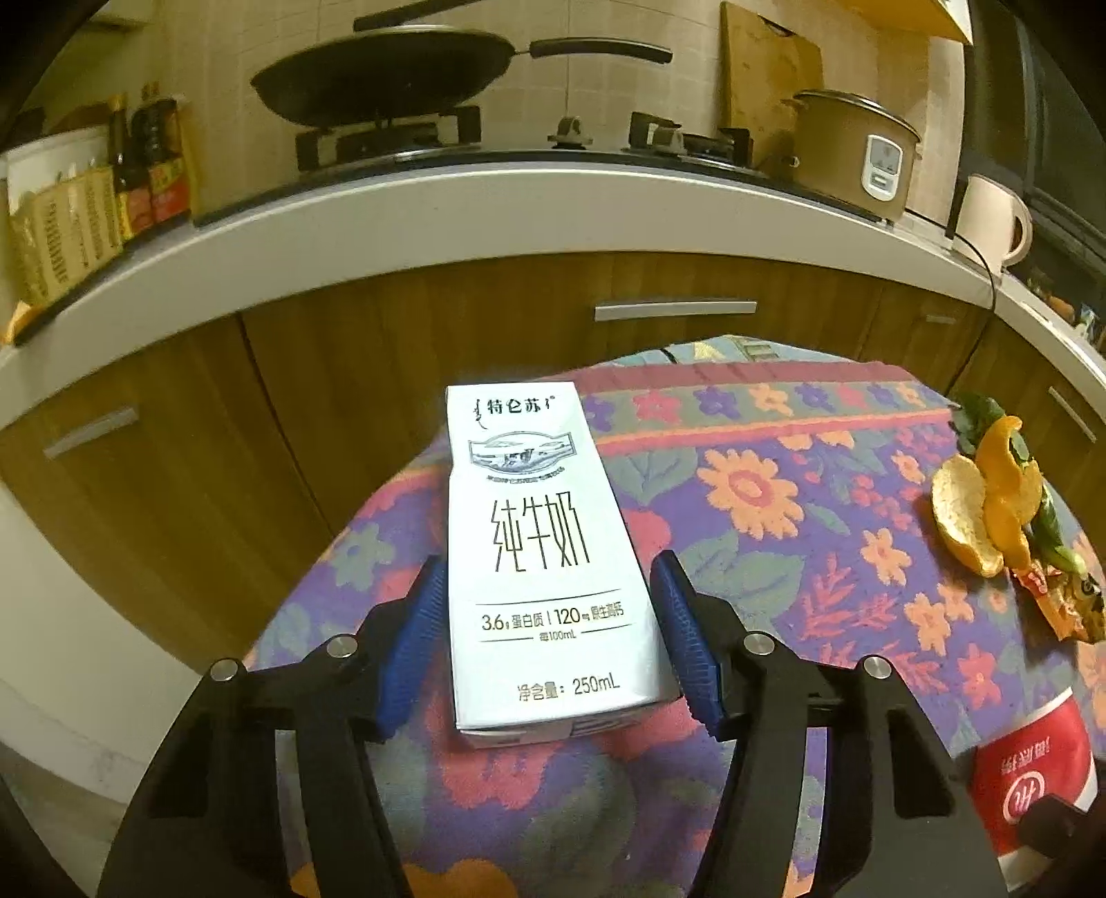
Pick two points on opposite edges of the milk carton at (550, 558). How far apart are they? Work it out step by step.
True span ~ 5.3 cm
Edge pixels: (448, 565), (635, 554)
Span in the image = sqrt((635 - 448)**2 + (565 - 554)**2) = 187 px
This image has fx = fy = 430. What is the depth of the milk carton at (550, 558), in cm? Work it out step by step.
Depth = focal length * true span / span in the image = 430 * 5.3 / 187 = 12.2 cm
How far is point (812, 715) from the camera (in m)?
0.060
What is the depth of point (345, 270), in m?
0.199
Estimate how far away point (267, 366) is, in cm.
22.8
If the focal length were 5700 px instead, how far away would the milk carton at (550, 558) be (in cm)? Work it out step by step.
Depth = focal length * true span / span in the image = 5700 * 5.3 / 187 = 161.6 cm
